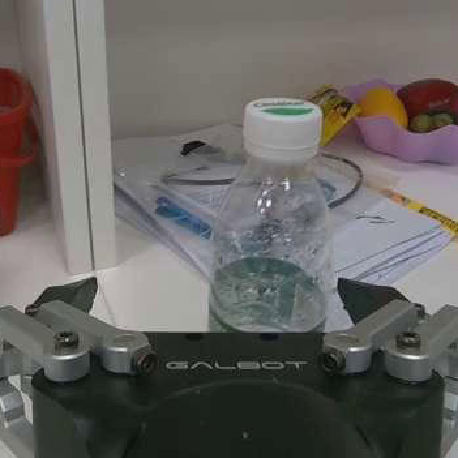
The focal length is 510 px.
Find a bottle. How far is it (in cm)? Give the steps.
Pixel: (270, 277)
Edges: (218, 212), (329, 219)
Apparent size = √((329 - 218)² + (219 - 212)²) = 111 px
Physical size ≈ 4.8 cm
Depth = focal length × physical size / apparent size = 510 × 4.8 / 111 = 22.1 cm
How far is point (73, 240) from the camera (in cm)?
38.2
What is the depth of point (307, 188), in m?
0.213
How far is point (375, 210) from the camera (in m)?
0.472
